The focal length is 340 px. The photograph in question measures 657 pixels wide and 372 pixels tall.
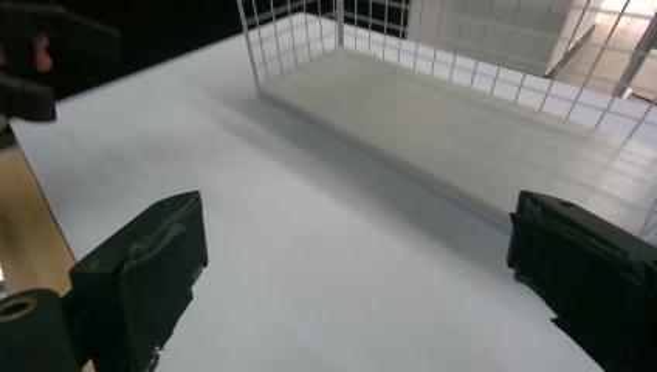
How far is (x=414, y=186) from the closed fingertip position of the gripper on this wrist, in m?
0.197

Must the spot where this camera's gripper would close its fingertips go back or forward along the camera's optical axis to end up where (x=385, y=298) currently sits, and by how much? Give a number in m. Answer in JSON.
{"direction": "forward", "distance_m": 0.114}

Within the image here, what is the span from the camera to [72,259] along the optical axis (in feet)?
0.912

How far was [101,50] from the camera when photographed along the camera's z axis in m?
0.272

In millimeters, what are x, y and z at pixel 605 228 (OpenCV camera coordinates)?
(59, 9, 71)

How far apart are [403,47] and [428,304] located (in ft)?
1.284

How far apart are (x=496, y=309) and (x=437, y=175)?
112 millimetres

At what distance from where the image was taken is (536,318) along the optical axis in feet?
0.685

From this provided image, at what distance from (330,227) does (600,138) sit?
0.845ft

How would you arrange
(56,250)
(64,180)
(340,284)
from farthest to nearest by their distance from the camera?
1. (64,180)
2. (56,250)
3. (340,284)

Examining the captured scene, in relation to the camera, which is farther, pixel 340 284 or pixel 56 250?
pixel 56 250

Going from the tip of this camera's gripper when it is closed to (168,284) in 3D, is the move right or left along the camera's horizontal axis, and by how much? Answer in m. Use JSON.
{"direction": "left", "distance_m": 0.042}

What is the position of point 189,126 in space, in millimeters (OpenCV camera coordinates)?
(-161, -69, 392)

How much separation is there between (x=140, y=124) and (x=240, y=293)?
0.904 feet

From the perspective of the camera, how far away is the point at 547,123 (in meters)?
0.324

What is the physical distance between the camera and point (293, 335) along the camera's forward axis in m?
0.213

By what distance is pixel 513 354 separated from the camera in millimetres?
195

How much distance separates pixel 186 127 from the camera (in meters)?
0.391

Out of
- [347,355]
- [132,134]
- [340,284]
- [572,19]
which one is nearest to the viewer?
[347,355]

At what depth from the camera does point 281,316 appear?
222 millimetres

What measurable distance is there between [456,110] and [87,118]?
0.442 m

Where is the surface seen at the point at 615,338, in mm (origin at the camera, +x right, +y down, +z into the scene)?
(55, 29, 64)

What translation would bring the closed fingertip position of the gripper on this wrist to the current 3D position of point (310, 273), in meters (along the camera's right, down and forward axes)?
(-0.021, 0.057, 0.131)

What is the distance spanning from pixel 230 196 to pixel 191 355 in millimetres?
137

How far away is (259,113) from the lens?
0.400m

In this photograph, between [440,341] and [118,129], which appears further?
[118,129]
